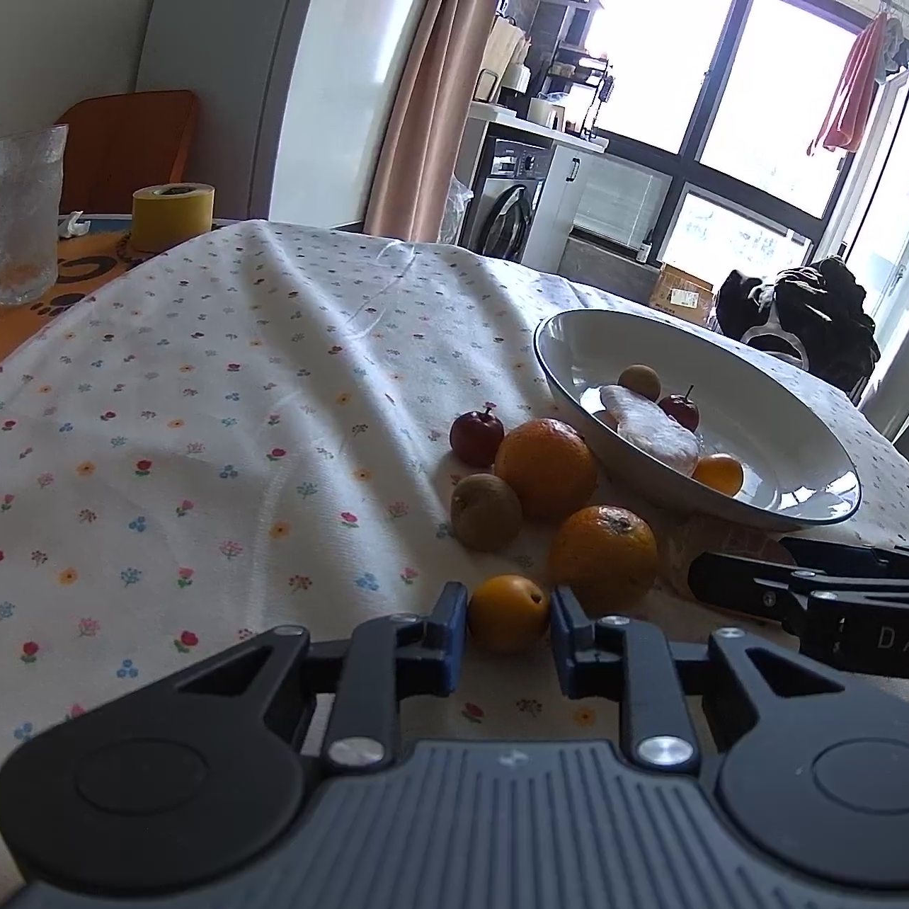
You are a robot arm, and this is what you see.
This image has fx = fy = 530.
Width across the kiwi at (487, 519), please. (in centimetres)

roughly 2.5 centimetres

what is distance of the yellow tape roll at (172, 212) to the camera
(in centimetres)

roughly 33.6 centimetres

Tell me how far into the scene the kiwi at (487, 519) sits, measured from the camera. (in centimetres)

roughly 18.5 centimetres

